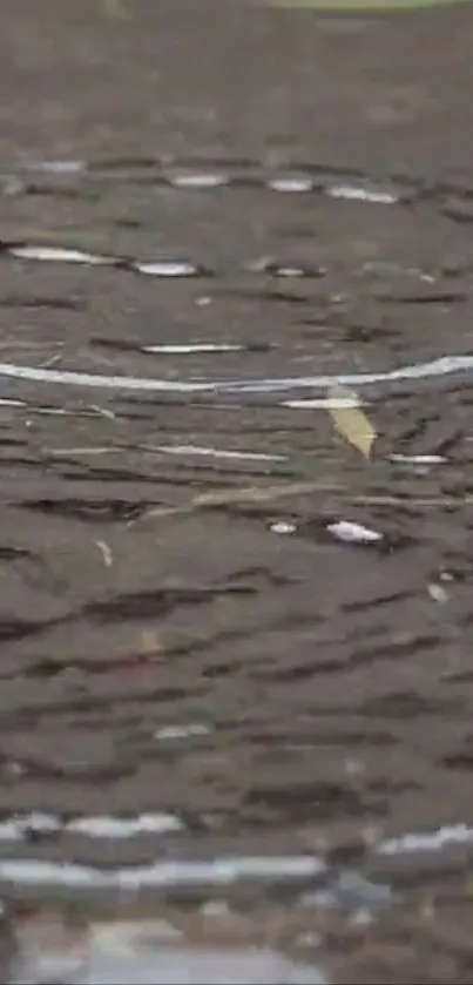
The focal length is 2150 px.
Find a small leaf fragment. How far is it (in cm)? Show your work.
Location: (351, 419)
Endpoints: (333, 386), (369, 457)
Size in pixels = sqrt((369 - 333)^2 + (457 - 386)^2) = 80 px
Real size: about 3.0 cm
Distance = focal length * real size / size in pixels = 2150 * 3.0 / 80 = 80.6 cm
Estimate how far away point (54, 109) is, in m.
0.973
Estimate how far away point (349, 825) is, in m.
0.710
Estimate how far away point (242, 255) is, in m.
0.893
